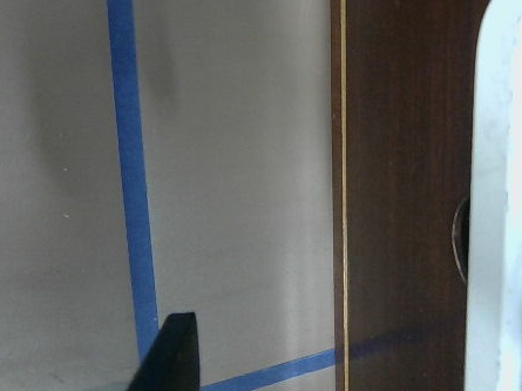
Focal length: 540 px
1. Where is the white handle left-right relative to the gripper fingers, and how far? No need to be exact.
3 centimeters to the right
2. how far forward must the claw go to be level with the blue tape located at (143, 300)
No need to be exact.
~8 centimeters
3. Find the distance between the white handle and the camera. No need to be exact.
~11 centimeters
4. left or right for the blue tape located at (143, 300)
left
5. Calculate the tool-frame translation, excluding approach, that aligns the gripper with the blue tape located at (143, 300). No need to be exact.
9 centimeters to the left; 3 centimeters down
